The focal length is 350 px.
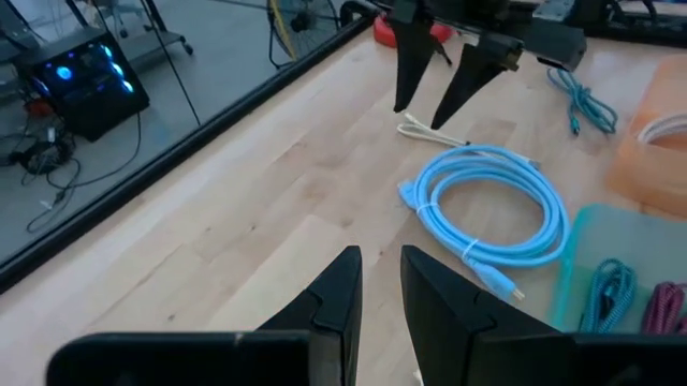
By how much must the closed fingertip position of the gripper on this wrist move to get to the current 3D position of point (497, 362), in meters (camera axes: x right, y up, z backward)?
(0.012, -0.005, 0.059)

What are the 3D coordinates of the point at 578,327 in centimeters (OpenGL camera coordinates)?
(18.2, -10.3, -27.0)

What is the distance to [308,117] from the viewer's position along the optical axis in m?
0.512

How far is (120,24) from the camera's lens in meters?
3.022

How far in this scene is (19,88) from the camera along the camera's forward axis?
2077mm

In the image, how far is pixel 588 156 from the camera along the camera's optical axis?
396 mm

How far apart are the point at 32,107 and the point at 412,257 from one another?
2.888m

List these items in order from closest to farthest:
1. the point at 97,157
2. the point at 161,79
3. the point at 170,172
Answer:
the point at 170,172
the point at 97,157
the point at 161,79

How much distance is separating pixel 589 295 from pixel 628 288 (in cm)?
2.8

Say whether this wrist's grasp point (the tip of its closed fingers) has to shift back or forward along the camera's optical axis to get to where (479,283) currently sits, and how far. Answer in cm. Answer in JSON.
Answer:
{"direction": "forward", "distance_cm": 19.7}

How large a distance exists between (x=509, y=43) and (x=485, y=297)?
0.735 ft

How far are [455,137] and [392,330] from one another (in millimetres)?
264

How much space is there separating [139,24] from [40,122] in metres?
1.457

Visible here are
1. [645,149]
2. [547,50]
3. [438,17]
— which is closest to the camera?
[547,50]

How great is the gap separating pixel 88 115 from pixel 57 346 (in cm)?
234.9

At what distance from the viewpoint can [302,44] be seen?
2.308m

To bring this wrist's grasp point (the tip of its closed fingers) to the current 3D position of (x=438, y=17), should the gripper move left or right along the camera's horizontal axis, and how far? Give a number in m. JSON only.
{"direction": "right", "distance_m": 0.061}

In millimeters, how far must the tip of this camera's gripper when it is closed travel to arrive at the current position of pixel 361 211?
268

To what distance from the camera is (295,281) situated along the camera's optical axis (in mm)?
328

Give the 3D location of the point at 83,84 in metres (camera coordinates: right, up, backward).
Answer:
(-1.576, 0.676, -2.058)

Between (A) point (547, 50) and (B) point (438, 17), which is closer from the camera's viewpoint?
(A) point (547, 50)

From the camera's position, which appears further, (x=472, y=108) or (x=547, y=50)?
(x=472, y=108)

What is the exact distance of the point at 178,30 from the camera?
3.303 m

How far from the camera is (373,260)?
334mm

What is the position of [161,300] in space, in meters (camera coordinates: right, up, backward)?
(-0.176, -0.099, -0.330)

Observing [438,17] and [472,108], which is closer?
[438,17]

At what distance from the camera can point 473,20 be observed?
252 millimetres
